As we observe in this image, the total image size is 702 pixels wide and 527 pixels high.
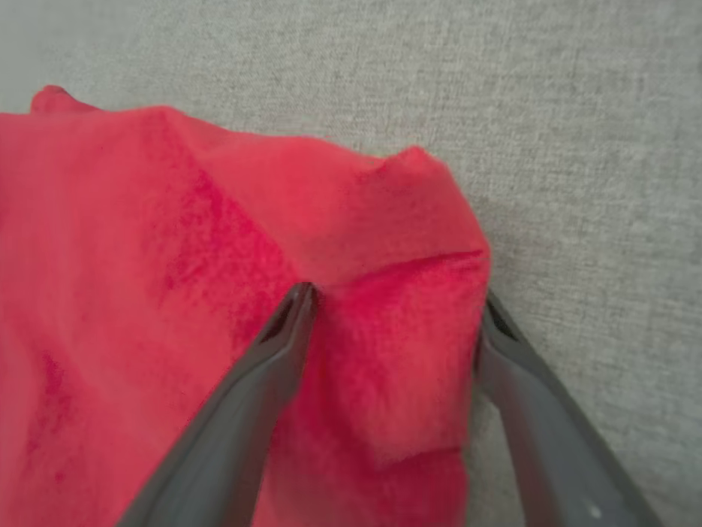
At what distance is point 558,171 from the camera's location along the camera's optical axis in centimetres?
8.8

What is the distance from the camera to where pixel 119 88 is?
0.19 m

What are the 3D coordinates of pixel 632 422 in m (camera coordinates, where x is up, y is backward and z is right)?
(-0.034, -0.074, 0.060)

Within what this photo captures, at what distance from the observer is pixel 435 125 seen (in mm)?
104

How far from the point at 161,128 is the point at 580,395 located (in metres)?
0.14

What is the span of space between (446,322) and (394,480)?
0.135 ft

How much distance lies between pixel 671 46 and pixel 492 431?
0.335ft

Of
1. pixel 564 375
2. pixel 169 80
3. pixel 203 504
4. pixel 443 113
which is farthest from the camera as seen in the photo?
pixel 169 80

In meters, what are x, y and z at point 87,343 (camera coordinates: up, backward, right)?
(-0.027, -0.127, -0.088)

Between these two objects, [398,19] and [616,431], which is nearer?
[616,431]

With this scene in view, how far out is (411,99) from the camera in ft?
0.36

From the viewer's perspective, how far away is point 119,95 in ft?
0.61

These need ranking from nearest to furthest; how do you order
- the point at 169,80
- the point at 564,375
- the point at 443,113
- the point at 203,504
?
the point at 203,504 → the point at 564,375 → the point at 443,113 → the point at 169,80

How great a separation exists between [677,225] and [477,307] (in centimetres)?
4.7

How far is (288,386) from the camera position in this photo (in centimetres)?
8.4

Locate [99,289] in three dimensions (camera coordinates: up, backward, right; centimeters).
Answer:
(-0.9, -12.7, -8.4)

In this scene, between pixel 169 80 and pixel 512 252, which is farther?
pixel 169 80

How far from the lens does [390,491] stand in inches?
3.49

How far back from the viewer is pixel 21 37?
281 millimetres

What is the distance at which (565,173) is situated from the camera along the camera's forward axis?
0.09 metres

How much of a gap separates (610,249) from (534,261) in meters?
0.02

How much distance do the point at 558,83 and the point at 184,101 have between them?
0.14 meters

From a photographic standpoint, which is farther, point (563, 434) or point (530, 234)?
point (530, 234)
